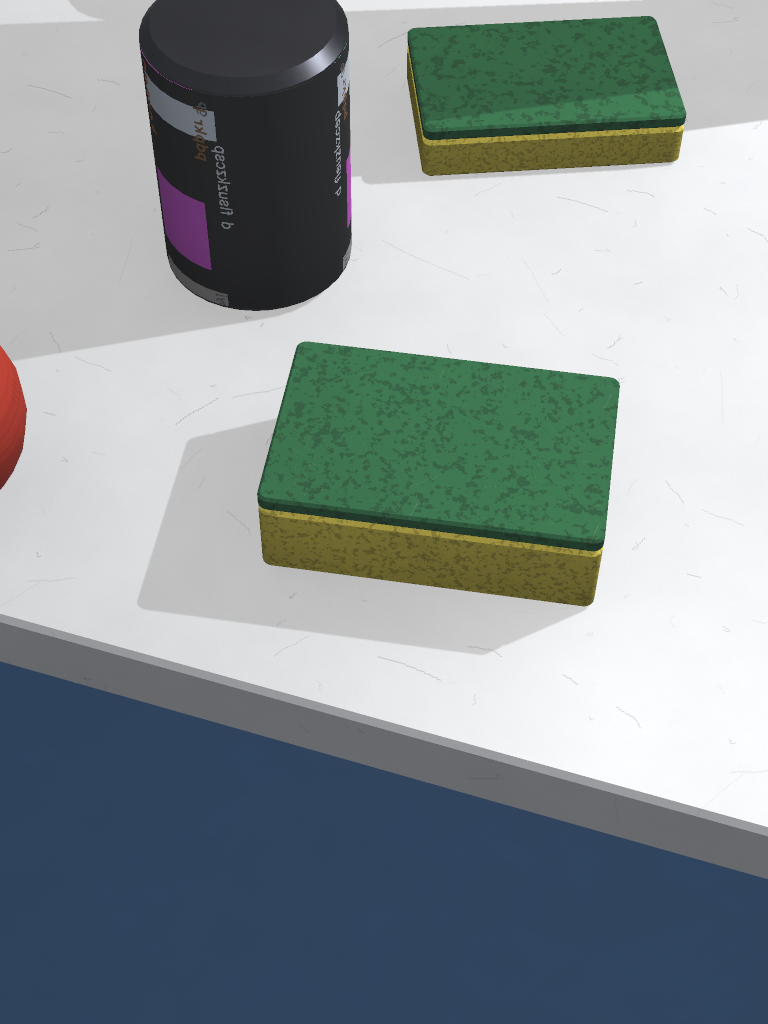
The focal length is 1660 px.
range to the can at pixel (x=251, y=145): 0.58 metres
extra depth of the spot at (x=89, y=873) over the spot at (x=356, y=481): 0.94 metres
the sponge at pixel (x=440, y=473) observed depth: 0.55 metres
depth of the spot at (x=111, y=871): 1.49 metres
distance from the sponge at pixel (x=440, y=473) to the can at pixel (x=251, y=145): 0.14 metres
